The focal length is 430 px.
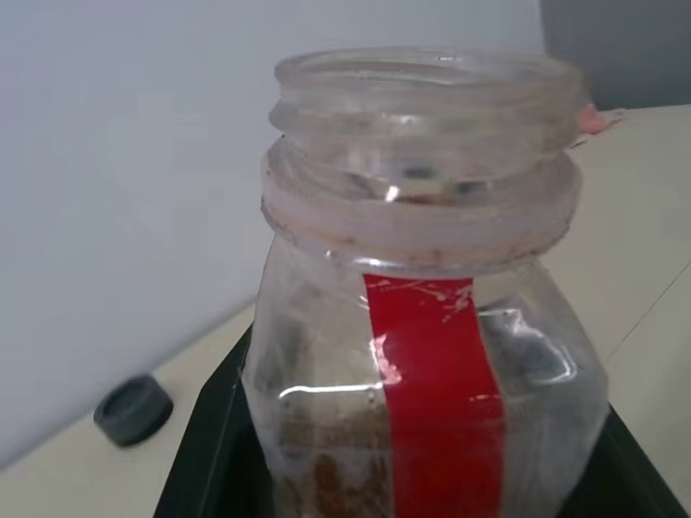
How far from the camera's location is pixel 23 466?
0.447 m

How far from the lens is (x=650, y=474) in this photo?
0.063 metres

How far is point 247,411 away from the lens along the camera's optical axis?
0.207 ft

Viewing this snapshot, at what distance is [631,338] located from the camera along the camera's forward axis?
309 millimetres

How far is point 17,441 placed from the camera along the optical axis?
0.453m

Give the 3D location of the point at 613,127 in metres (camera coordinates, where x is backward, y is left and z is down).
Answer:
(-0.659, -0.421, -0.212)

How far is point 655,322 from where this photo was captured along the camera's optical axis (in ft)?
1.034

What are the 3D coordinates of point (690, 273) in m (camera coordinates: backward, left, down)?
(-0.344, -0.282, 0.008)

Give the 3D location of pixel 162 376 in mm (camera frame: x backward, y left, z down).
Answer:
(-501, 214, 133)

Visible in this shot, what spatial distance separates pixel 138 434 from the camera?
407mm

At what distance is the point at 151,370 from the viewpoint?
51.8cm

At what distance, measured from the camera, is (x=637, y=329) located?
0.314m
